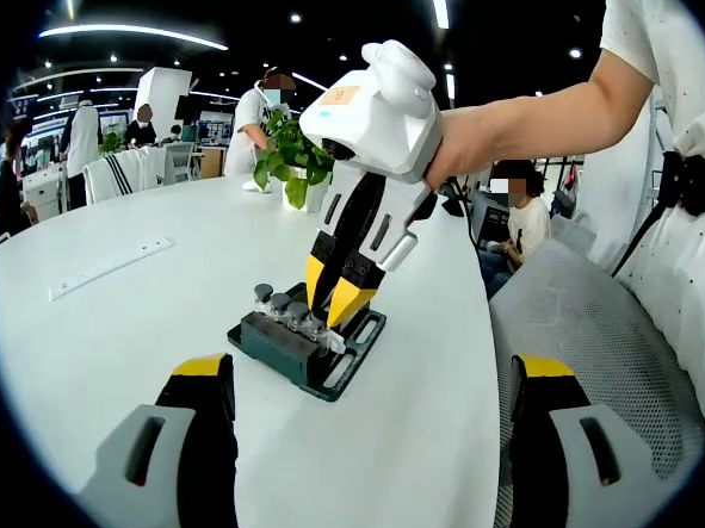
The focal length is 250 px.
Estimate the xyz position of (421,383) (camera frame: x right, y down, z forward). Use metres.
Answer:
(0.070, 0.125, 0.233)

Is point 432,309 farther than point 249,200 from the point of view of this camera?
No

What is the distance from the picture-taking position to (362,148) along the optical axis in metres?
0.126

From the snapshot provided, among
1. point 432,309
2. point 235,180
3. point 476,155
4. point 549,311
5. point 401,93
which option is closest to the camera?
point 401,93

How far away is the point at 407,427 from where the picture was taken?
184mm

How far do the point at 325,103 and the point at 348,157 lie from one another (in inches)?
1.47

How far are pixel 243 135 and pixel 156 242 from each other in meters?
1.173

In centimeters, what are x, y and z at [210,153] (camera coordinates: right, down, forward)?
(-269.3, -201.9, 382.3)

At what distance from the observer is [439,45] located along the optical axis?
7.865ft

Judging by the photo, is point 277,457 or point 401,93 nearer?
point 401,93

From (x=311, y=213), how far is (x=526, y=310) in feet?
1.962

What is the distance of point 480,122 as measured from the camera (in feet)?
0.490

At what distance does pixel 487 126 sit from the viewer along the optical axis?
5.90 inches

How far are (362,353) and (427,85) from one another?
0.799 ft

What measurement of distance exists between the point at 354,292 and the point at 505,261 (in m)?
1.233

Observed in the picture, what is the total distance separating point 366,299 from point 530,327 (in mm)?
262

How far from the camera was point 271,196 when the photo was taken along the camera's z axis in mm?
851

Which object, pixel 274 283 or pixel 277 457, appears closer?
pixel 277 457

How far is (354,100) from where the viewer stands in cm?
11.0

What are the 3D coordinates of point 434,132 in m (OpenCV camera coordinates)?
(0.052, -0.083, 0.137)

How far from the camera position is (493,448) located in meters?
0.156

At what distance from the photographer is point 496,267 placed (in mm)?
1123

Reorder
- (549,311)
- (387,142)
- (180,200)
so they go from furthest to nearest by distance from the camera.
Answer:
(180,200)
(549,311)
(387,142)
